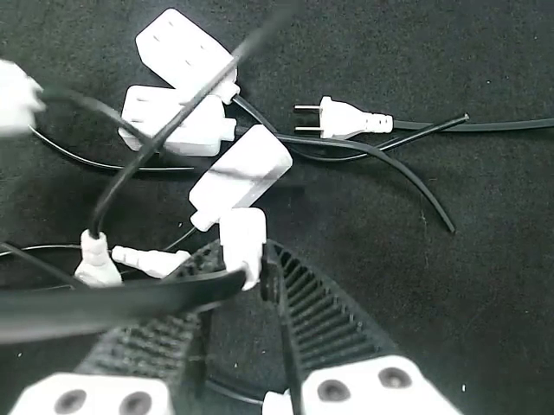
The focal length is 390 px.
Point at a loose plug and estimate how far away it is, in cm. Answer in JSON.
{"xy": [344, 118], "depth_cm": 20.0}
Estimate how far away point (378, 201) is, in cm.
20.1
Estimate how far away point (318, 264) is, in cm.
19.4
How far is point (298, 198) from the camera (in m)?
0.20
